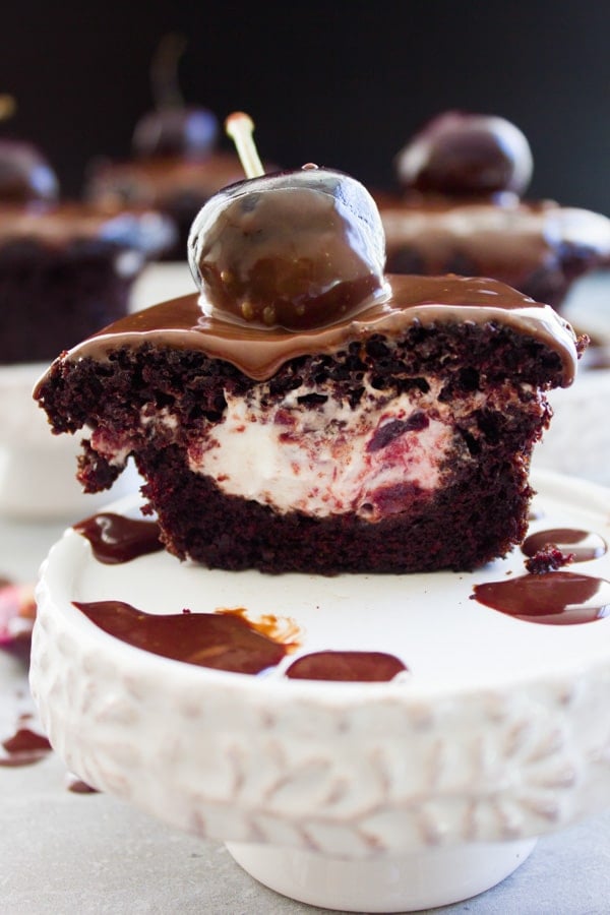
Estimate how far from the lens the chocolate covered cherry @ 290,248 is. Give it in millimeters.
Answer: 211
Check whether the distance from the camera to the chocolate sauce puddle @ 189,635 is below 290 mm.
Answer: yes
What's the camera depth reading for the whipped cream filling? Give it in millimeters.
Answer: 217
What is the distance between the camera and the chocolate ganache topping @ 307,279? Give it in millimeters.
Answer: 209
